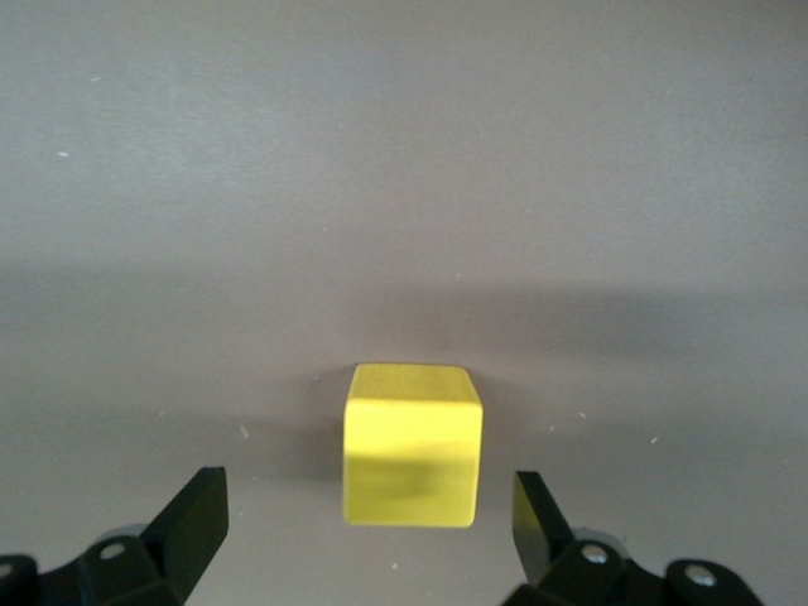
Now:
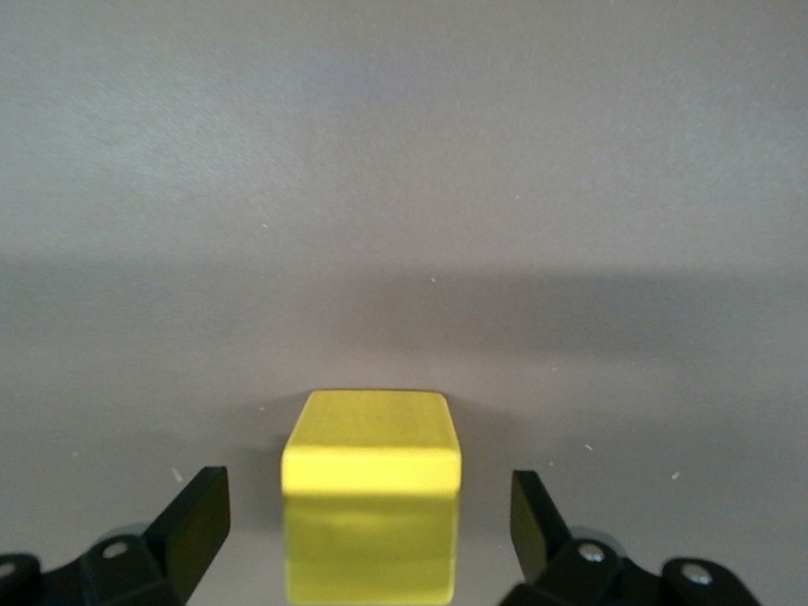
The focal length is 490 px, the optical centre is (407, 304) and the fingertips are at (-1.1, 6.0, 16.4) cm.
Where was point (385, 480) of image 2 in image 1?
[424, 426]
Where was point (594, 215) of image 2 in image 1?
[589, 225]
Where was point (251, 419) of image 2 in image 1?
[308, 386]
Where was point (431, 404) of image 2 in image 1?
[456, 375]
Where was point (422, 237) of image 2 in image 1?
[450, 241]
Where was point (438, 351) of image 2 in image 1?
[462, 333]
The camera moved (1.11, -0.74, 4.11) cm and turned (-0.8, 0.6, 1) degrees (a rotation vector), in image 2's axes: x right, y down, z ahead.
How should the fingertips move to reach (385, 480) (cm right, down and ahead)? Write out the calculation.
Same point in image 1: (424, 426)
Lens distortion: small
Corrected for the turn = (424, 426) rotated by (0.8, -0.6, -1) degrees = (421, 418)
Parallax in y = 418 - 480 = -62 px
Pixels from centre = 418 - 304 = 114 px
Depth = (focal length * move down - pixels from centre * move ahead) / parallax = (490 * (-0.74) - 114 * 4.11) / (-62) = (-362.6 - 468.54) / (-62) = -831.14 / (-62) = 13.4 cm
Right of the camera = (x - centre x) * depth / focal length = (385 - 407) * 13.4 / 490 = -0.6 cm
Down from the camera = (y - centre y) * depth / focal length = (480 - 304) * 13.4 / 490 = 4.8 cm
From the fingertips = (right, down, depth) - fingertips = (-0.6, 4.8, 13.4) - (-1.1, 6.0, 16.4) = (0.5, -1.2, -3.0) cm
Would closing now pinch that exact spot? maybe
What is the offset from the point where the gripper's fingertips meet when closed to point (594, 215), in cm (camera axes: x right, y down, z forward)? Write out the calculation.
Same point in image 1: (589, 225)
Lens distortion: small, but the parallax is too slight for a reliable depth
Depth by eye ~ 17.0 cm
Right of the camera = (x - centre x) * depth / focal length = (594 - 407) * 17.0 / 490 = 6.5 cm
Down from the camera = (y - centre y) * depth / focal length = (215 - 304) * 17.0 / 490 = -3.1 cm
From the fingertips = (right, down, depth) - fingertips = (6.5, -3.1, 17.0) - (-1.1, 6.0, 16.4) = (7.6, -9.1, 0.6) cm
Would closing now pinch that exact spot? no
